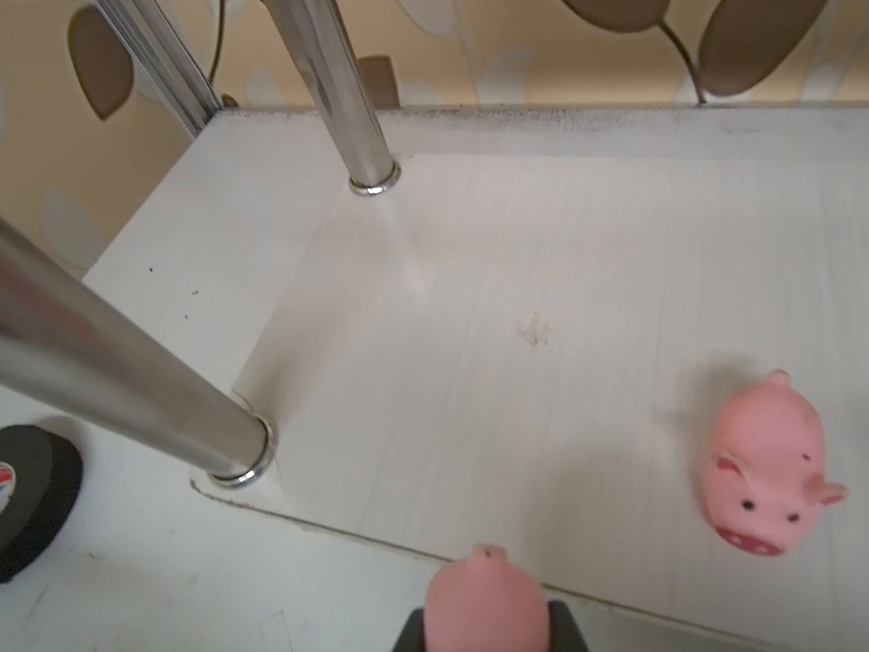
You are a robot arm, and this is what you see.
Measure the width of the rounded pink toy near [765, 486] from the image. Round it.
Probably around 4 centimeters.
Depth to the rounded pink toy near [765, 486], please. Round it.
It's 14 centimeters away.
